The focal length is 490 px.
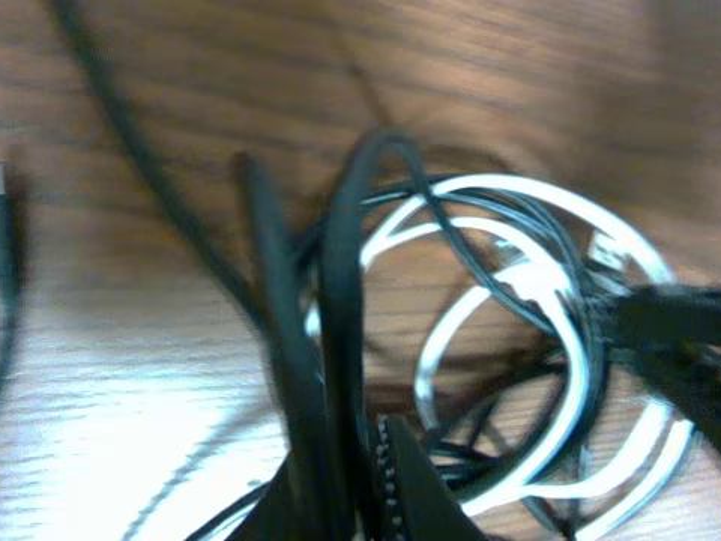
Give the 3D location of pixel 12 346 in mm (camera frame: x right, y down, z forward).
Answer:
(-88, 19, 121)

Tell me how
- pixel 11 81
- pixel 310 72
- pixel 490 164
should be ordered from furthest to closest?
pixel 490 164, pixel 310 72, pixel 11 81

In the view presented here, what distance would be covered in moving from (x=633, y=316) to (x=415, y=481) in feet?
0.317

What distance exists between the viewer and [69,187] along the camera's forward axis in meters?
0.122

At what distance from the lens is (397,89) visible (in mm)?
152

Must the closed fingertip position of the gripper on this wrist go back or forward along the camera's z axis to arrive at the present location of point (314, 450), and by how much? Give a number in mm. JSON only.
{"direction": "back", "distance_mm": 17}

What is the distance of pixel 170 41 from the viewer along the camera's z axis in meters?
0.127

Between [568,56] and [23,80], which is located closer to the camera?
[23,80]

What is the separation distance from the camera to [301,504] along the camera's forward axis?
6.2 cm

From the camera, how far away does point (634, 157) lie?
192 mm

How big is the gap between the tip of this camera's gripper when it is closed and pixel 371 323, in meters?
0.065

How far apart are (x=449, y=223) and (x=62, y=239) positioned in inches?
4.40

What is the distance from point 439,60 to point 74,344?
136mm

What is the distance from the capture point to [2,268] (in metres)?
0.119

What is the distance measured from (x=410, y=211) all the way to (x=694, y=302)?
0.263ft

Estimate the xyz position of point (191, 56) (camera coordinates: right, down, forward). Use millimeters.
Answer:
(-45, -57, 129)

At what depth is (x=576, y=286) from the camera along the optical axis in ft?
0.558

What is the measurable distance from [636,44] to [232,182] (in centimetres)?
16.2

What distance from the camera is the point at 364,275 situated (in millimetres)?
154

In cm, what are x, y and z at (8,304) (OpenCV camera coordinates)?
(-8.8, 0.8, 12.0)

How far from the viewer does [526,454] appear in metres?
0.170

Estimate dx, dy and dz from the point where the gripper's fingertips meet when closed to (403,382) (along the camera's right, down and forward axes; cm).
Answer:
(1.6, 0.4, 6.9)

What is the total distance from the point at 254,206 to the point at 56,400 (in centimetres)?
7.3

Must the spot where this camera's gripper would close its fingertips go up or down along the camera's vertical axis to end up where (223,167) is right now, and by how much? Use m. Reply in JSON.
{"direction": "up", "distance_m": 0.062}

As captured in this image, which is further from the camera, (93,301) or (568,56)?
(568,56)

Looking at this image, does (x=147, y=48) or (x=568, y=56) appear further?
(x=568, y=56)

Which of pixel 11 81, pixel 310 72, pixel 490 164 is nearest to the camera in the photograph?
pixel 11 81
